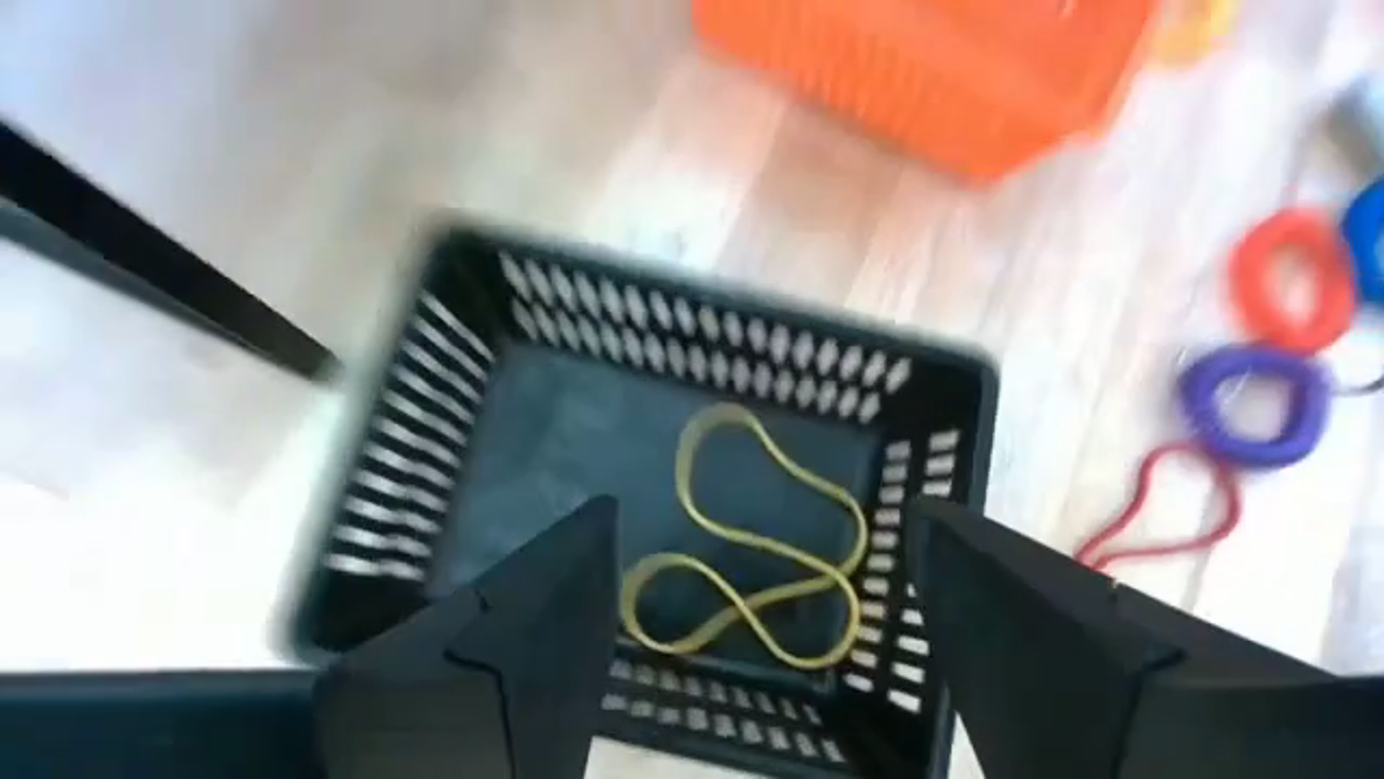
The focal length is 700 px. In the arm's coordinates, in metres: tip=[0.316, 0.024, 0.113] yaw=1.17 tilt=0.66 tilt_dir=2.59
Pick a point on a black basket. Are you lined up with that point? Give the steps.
Black basket: at (651, 412)
Where the gripper would land, going straight down: (688, 569)
Gap right in the image ≈ -0.013 m
Gap up in the image ≈ 0.050 m
Image right, in the arm's axes = (cos(yaw), sin(yaw)) = (cos(1.17), sin(1.17)) = (0.390, 0.921)
Image up, in the arm's axes = (-sin(yaw), cos(yaw)) = (-0.921, 0.390)
Move = gap right × image right + gap up × image up = -0.013 × (0.390, 0.921) + 0.050 × (-0.921, 0.390) = (-0.051, 0.008) m
Target = tip + move = (0.316, 0.024) + (-0.051, 0.008) = (0.265, 0.032) m
Length of the move = √((-0.051)² + 0.008²) = 0.052 m
Lined up (within 0.02 m)? 0.052 ≥ 0.02, so no
